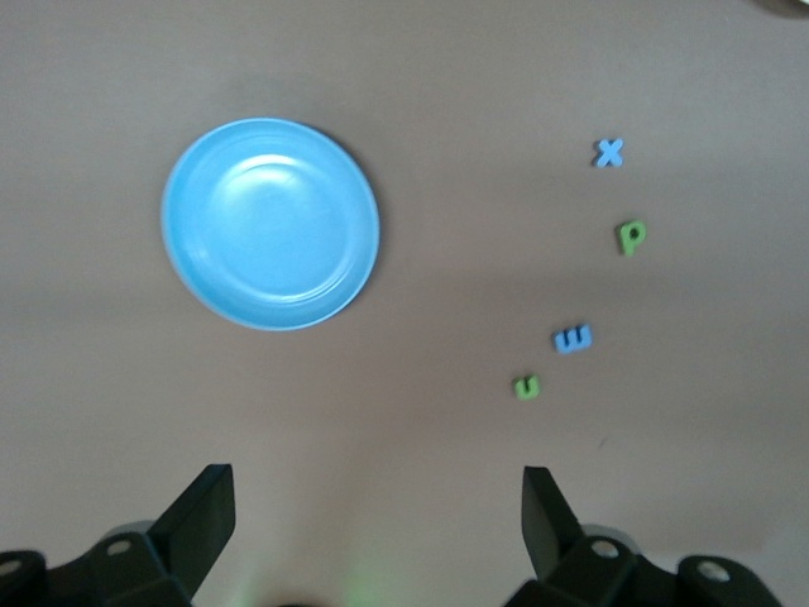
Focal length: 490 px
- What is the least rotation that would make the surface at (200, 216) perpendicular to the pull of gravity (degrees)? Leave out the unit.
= 14
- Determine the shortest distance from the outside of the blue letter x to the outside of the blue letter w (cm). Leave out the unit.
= 16.2
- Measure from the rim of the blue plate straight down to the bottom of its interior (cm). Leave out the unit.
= 2.3
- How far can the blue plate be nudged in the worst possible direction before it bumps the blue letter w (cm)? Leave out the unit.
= 20.9
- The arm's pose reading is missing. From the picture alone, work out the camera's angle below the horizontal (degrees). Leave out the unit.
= 71
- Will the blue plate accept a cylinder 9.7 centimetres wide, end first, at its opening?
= Yes.
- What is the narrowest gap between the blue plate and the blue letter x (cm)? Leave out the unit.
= 21.3
